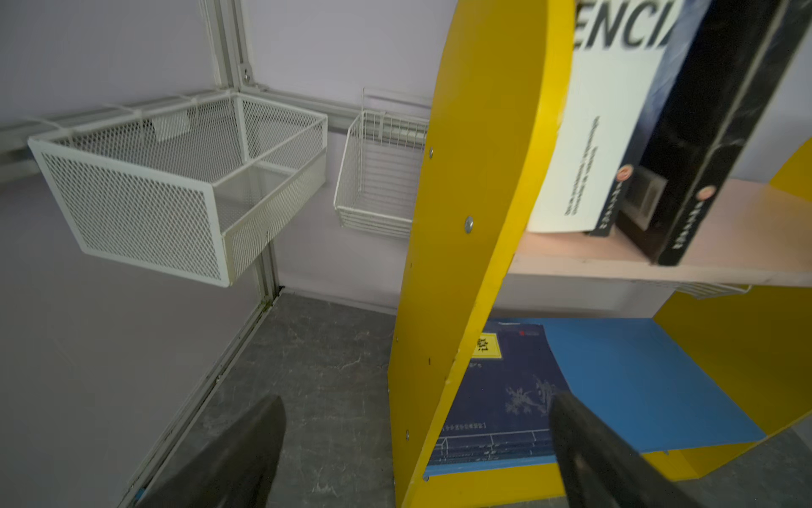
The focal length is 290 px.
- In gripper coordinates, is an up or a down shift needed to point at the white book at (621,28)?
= up
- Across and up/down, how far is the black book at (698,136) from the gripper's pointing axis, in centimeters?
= right by 13.9; up by 7.2
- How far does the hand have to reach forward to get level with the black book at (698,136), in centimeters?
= 8.1
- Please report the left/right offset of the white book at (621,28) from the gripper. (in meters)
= right by 0.091
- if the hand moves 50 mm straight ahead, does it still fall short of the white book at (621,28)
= yes
